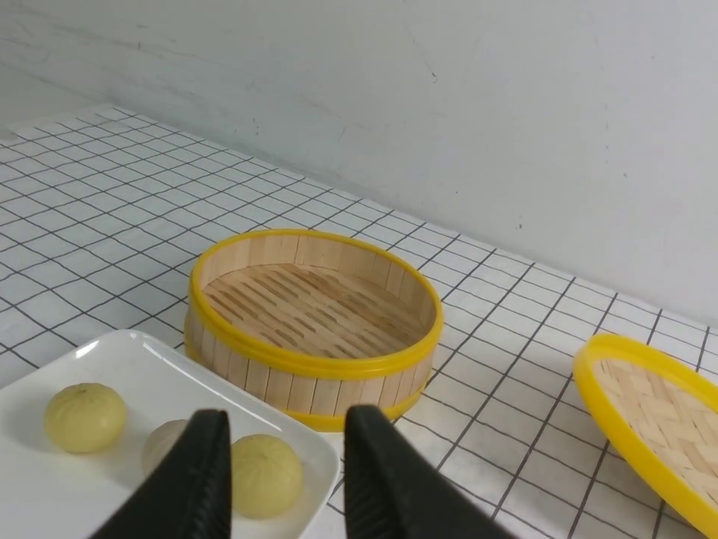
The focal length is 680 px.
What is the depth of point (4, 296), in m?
0.650
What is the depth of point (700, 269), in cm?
73.9
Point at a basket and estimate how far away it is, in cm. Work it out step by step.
Location: (316, 320)
Edge pixels: (196, 263), (427, 379)
Span in pixels = √((427 - 196)² + (379 - 263)²) = 258 px
Physical span ≈ 22.3 cm
Depth = focal length · physical span / span in pixels = 680 · 22.3 / 258 = 58.8 cm
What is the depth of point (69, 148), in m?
1.020
